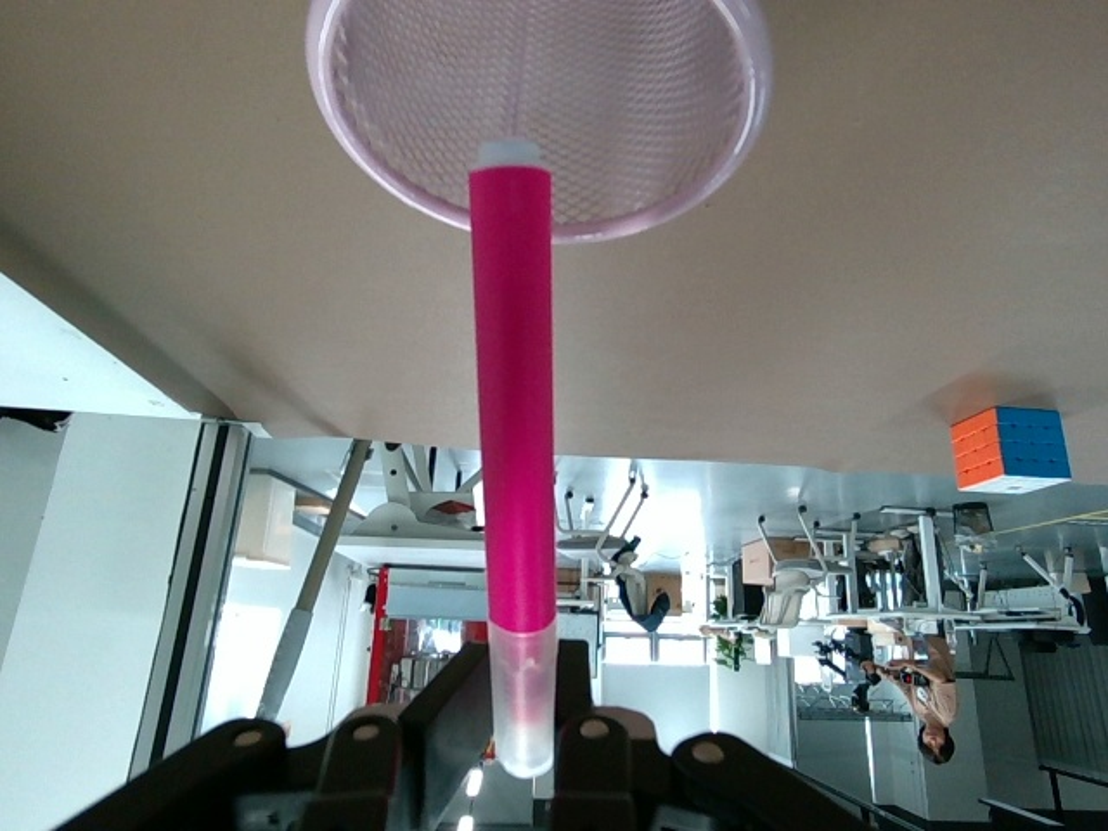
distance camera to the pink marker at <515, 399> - 12.7 centimetres
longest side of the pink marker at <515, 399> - 13.3 centimetres
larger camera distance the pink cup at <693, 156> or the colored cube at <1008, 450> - the colored cube
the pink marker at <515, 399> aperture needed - 1.4 centimetres
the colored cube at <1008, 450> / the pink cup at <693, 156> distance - 51.8 centimetres
